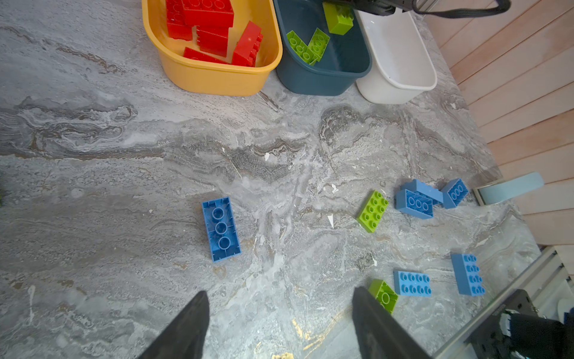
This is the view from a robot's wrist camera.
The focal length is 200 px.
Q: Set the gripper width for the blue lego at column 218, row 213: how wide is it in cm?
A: About 3.1 cm
